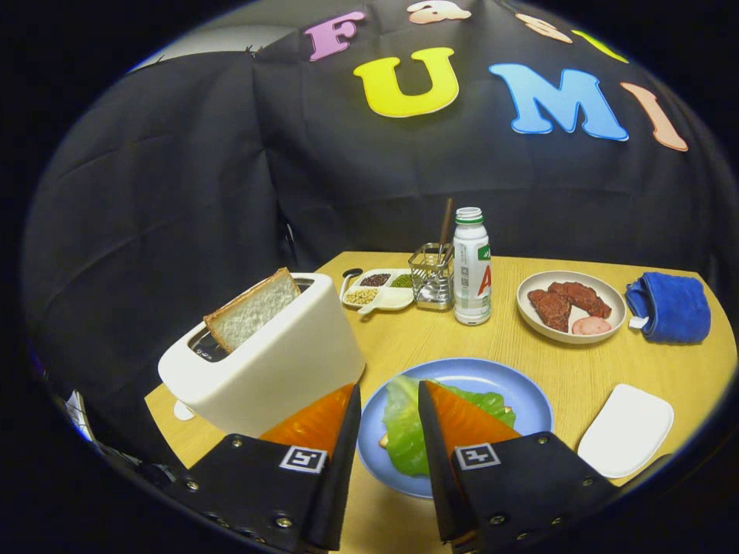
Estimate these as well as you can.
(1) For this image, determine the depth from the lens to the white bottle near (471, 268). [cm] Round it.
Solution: Roughly 33 centimeters.
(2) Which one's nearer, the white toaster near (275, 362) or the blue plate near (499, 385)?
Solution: The white toaster.
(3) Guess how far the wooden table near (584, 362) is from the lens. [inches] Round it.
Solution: Roughly 9 inches.
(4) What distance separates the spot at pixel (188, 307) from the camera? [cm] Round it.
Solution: Roughly 67 centimeters.
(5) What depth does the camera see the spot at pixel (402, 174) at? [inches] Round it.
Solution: Roughly 25 inches.
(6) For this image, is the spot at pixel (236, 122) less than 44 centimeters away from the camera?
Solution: Nope.
